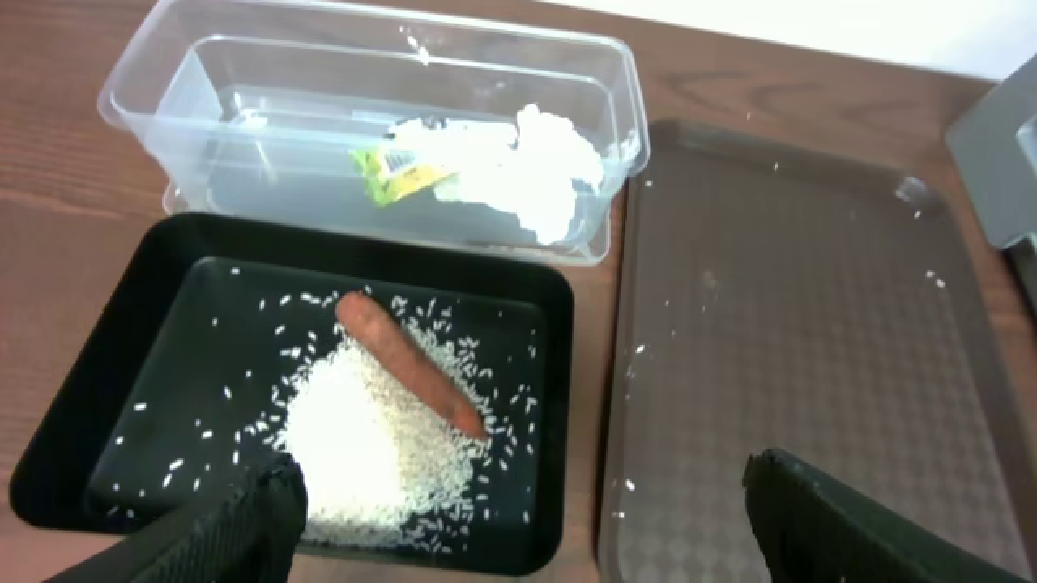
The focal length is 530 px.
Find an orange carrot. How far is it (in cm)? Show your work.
Position in the image: (407, 358)
Edges: (341, 297), (483, 439)
Span in pixels = √((483 - 341)² + (439 - 297)²) = 201 px
Real span ≈ 12.4 cm
Distance = focal length × real span / span in pixels = 530 × 12.4 / 201 = 32.7 cm
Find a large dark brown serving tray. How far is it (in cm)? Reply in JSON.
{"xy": [778, 324], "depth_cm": 40.0}
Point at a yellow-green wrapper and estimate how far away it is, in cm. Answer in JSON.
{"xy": [386, 167], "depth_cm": 32.4}
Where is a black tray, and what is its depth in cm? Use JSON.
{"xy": [195, 268], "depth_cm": 35.4}
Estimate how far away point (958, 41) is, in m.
0.578
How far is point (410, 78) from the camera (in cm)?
41.4
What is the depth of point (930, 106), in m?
0.571
